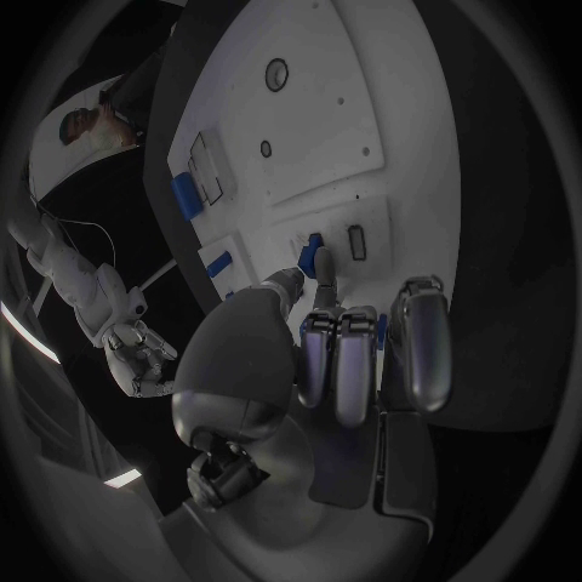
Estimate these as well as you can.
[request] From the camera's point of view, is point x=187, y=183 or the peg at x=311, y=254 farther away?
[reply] point x=187, y=183
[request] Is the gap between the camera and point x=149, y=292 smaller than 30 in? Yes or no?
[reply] no
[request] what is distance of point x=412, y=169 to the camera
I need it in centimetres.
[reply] 7.6 cm
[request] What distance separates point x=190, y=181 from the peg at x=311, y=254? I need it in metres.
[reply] 0.214 m
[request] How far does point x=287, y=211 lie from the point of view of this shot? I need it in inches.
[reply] 5.9 in
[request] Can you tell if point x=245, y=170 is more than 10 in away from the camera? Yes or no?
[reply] no
